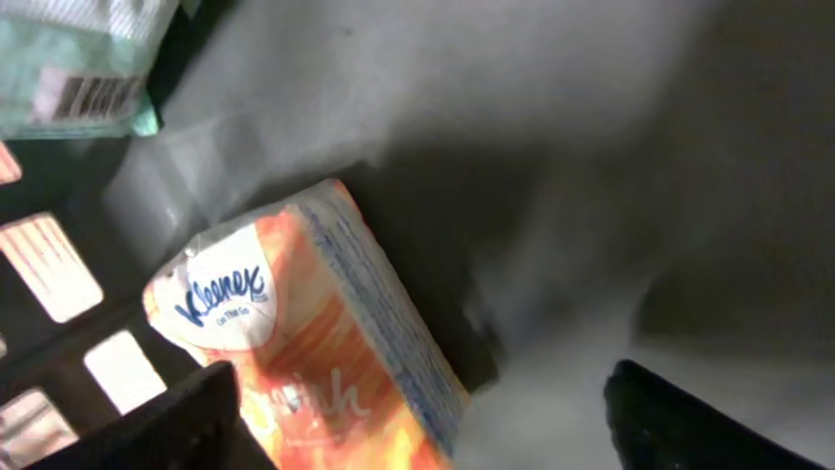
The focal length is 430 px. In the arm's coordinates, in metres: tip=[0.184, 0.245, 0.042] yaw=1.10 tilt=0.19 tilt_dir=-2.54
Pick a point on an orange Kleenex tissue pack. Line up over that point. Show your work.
Orange Kleenex tissue pack: pixel (300, 353)
Spot straight below the gripper: (419, 377)
Error right in the picture ≈ -0.026 m
Error up in the picture ≈ 0.008 m
Picture right, in the arm's axes = (cos(yaw), sin(yaw)) = (cos(1.10), sin(1.10)) = (0.454, 0.891)
Picture up, in the arm's axes = (-sin(yaw), cos(yaw)) = (-0.891, 0.454)
Move = error right · picture right + error up · picture up = -0.026 · (0.454, 0.891) + 0.008 · (-0.891, 0.454) = (-0.019, -0.020) m
Goal = tip + move = (0.184, 0.245) + (-0.019, -0.020) = (0.165, 0.225) m
Distance to move = √((-0.019)² + (-0.020)²) = 0.028 m
Lined up before the move (within 0.02 m)? 0.028 ≥ 0.02, so no
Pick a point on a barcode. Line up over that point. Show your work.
Barcode: pixel (102, 98)
Spot straight below the gripper: (419, 377)
Error right in the picture ≈ -0.068 m
Error up in the picture ≈ 0.061 m
Picture right, in the arm's axes = (cos(yaw), sin(yaw)) = (cos(1.10), sin(1.10)) = (0.454, 0.891)
Picture up, in the arm's axes = (-sin(yaw), cos(yaw)) = (-0.891, 0.454)
Move = error right · picture right + error up · picture up = -0.068 · (0.454, 0.891) + 0.061 · (-0.891, 0.454) = (-0.085, -0.033) m
Goal = tip + move = (0.184, 0.245) + (-0.085, -0.033) = (0.099, 0.212) m
Distance to move = √((-0.085)² + (-0.033)²) = 0.091 m
Lined up before the move (within 0.02 m)? 0.091 ≥ 0.02, so no
